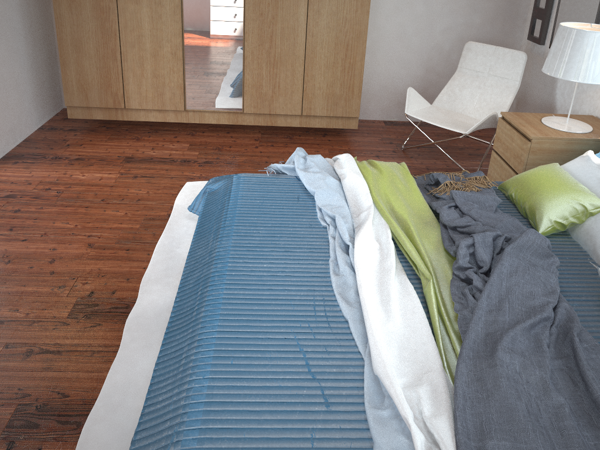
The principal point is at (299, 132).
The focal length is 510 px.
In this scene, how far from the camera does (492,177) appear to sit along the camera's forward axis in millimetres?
3335

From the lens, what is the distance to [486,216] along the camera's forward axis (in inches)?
83.8

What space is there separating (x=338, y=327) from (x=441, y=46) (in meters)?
3.15

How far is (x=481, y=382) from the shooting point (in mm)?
1348

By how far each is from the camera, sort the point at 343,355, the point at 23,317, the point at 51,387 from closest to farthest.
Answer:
the point at 343,355
the point at 51,387
the point at 23,317

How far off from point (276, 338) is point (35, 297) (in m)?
1.19

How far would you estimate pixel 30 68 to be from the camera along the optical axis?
12.5 feet

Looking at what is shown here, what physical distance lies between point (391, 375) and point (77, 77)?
10.4 ft

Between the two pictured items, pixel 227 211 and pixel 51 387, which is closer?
pixel 51 387

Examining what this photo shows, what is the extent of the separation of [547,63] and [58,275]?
2.81 m

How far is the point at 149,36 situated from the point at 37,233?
158 centimetres

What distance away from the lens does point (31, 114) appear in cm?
384

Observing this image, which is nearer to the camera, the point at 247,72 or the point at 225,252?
the point at 225,252

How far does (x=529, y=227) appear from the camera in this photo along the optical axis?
2351 millimetres

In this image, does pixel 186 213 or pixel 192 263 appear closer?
pixel 192 263

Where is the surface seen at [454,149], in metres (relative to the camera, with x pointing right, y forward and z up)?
(1.20, 3.99, -0.14)

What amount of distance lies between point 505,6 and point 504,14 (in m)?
0.07

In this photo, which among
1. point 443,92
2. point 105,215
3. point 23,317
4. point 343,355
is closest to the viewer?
point 343,355

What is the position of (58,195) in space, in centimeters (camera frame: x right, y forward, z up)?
(-142, 300, -37)

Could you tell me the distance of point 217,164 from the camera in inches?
138

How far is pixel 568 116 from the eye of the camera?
120 inches

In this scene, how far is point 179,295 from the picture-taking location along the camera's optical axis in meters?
1.92

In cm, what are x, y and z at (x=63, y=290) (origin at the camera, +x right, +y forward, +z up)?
(-103, 223, -69)
